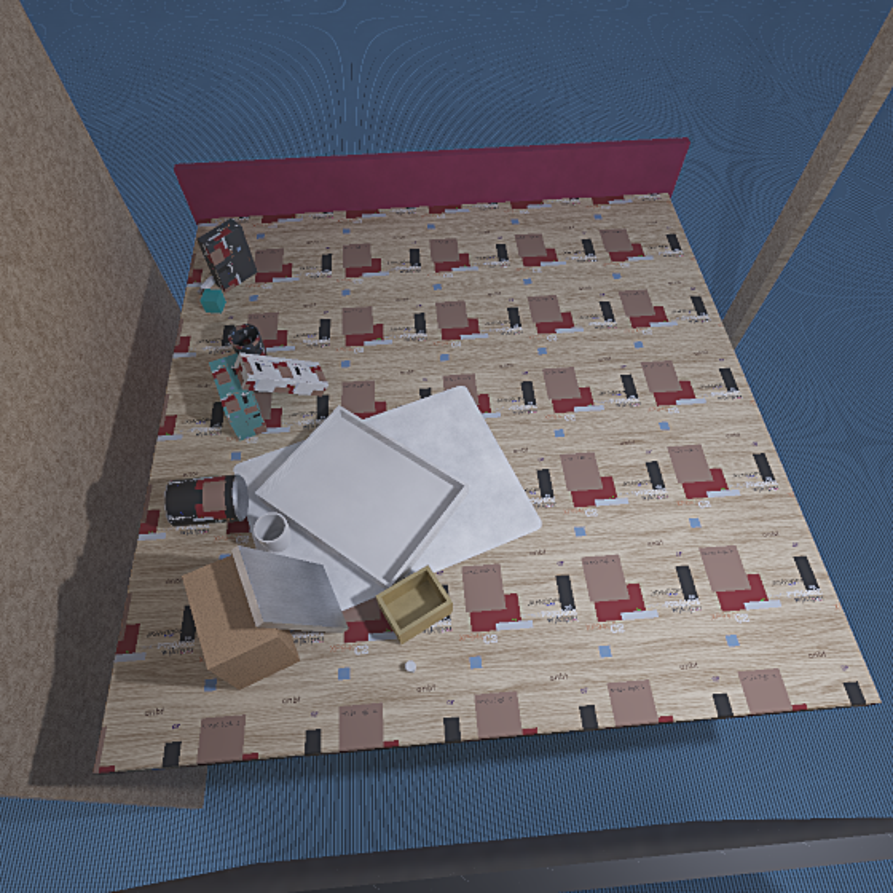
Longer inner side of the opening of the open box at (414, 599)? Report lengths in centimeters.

7.6cm

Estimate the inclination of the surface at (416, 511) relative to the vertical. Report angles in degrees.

90°

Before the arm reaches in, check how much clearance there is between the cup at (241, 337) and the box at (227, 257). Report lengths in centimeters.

16.2cm

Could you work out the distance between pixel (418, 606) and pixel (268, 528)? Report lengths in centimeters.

26.6cm

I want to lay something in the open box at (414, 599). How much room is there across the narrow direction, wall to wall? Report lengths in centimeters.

5.5cm

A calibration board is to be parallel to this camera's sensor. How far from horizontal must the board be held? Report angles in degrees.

31°

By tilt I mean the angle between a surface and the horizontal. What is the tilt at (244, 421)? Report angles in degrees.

90°

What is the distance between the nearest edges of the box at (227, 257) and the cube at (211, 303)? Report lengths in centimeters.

2.3cm

